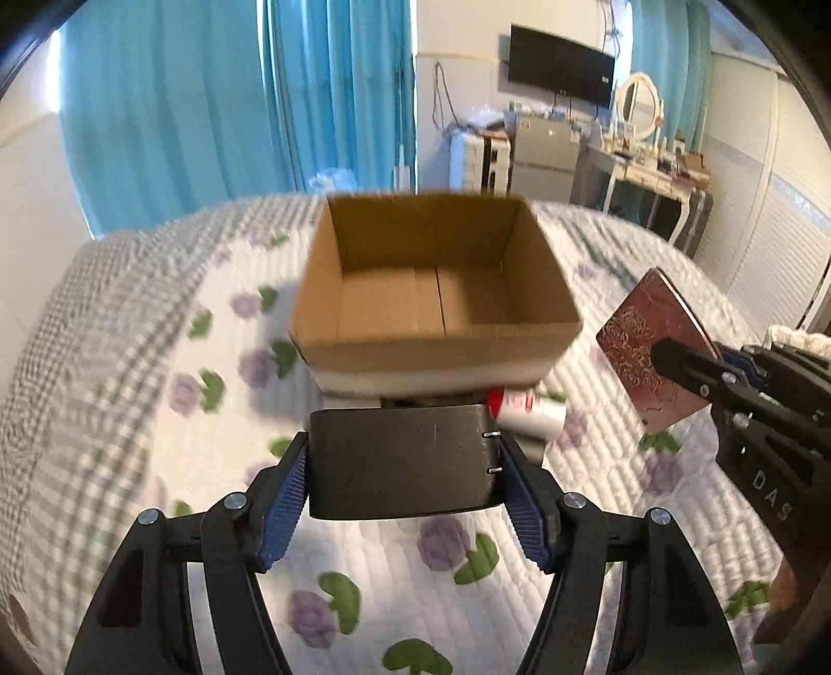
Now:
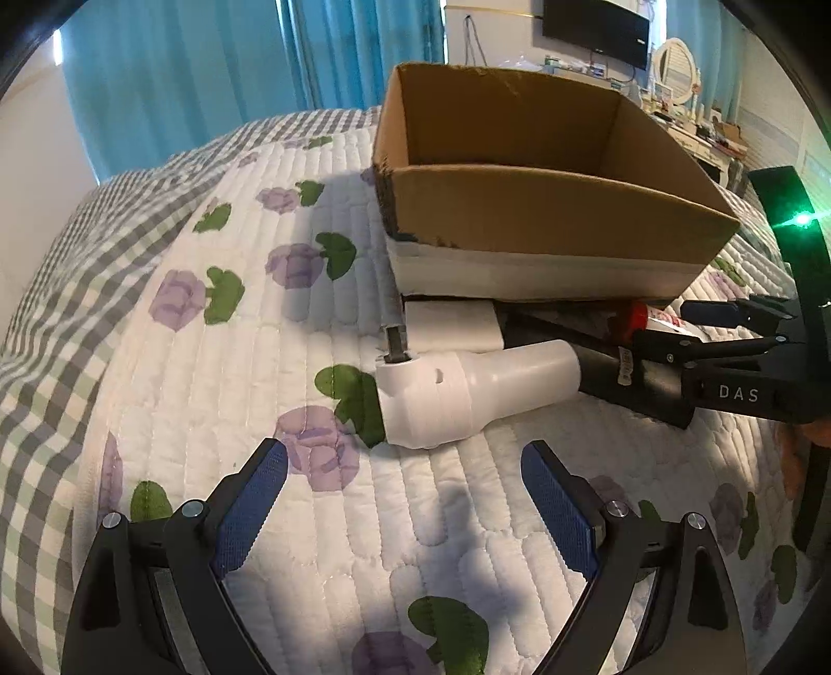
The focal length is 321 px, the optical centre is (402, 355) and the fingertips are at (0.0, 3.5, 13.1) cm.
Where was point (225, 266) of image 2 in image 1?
[211, 369]
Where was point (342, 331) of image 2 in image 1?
[285, 418]
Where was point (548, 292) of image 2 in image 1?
[426, 389]
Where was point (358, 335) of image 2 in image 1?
[294, 421]
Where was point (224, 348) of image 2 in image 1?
[215, 430]
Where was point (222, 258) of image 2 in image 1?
[209, 362]
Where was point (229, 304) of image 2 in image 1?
[216, 399]
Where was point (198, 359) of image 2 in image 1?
[201, 437]
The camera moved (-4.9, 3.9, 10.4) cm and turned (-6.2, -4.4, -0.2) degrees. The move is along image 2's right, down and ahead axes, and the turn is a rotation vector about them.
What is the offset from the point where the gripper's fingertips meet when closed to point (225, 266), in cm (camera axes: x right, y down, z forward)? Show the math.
Match in image 1: (211, 369)
Lens distortion: too large to triangulate
Estimated depth ~ 17.4 cm
Right of the camera ~ -11.2 cm
Down from the camera ~ -5.6 cm
From the fingertips = (right, down, depth) - fingertips = (-11.2, -5.6, 17.4) - (0.0, 3.5, 13.1) = (-11.2, -9.1, 4.3) cm
Between the fingers? no
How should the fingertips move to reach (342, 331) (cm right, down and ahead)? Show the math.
Match in image 1: (285, 418)
Lens distortion: too large to triangulate
Estimated depth ~ 17.2 cm
Right of the camera = (x - centre x) * depth / focal length = (342 - 402) * 17.2 / 321 = -3.2 cm
Down from the camera = (y - centre y) * depth / focal length = (331 - 355) * 17.2 / 321 = -1.3 cm
From the fingertips = (right, down, depth) - fingertips = (-3.2, -1.3, 17.2) - (0.0, 3.5, 13.1) = (-3.2, -4.8, 4.1) cm
Between the fingers? no
